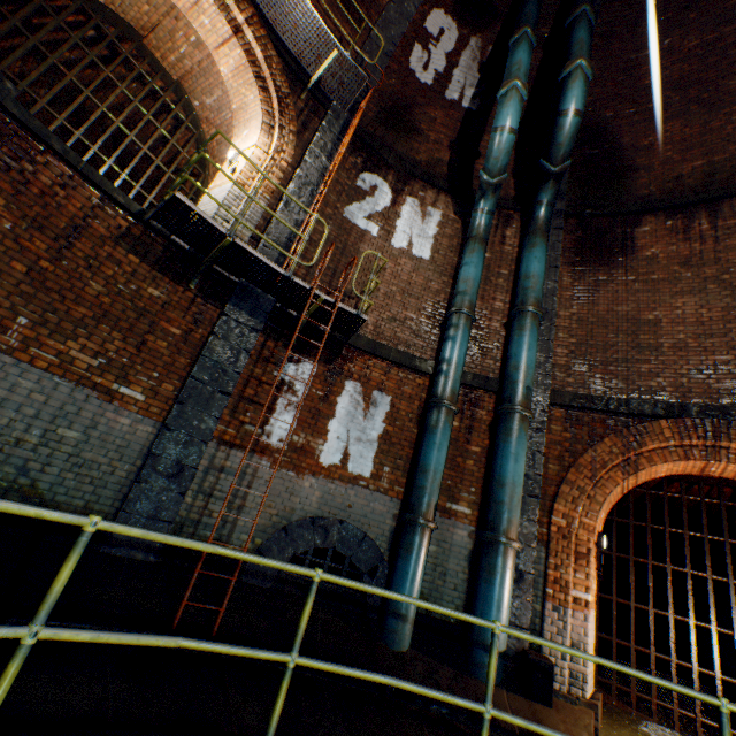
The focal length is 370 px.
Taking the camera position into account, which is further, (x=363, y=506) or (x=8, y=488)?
(x=363, y=506)

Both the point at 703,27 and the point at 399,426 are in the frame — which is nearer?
the point at 399,426

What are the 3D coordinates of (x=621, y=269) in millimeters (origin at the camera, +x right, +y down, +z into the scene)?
(5459, -2117, 7922)

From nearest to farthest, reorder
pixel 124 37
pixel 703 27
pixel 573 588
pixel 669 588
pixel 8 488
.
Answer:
pixel 8 488, pixel 573 588, pixel 669 588, pixel 124 37, pixel 703 27

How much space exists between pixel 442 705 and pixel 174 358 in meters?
5.63

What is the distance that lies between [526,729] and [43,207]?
8335 mm

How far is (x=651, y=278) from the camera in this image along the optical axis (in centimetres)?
758

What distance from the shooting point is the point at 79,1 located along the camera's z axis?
7.04m

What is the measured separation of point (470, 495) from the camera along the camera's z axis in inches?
255

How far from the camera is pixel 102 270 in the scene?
16.5 feet

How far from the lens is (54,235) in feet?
15.2

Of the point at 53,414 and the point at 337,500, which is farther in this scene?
the point at 337,500

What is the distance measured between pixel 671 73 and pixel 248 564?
46.1 feet

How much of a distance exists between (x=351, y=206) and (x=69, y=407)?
6341mm

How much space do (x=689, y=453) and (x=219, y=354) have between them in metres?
7.69

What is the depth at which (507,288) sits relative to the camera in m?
8.29

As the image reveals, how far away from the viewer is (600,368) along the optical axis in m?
7.08

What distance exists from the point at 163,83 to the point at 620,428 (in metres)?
12.2

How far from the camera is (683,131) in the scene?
8.64m

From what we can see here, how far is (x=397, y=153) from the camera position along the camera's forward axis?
9188mm

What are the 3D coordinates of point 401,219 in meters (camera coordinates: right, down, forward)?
(0.80, -3.49, 8.62)

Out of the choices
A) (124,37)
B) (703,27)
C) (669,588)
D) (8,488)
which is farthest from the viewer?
(703,27)

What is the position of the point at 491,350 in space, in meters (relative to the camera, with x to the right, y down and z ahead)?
(2.57, -0.37, 7.64)
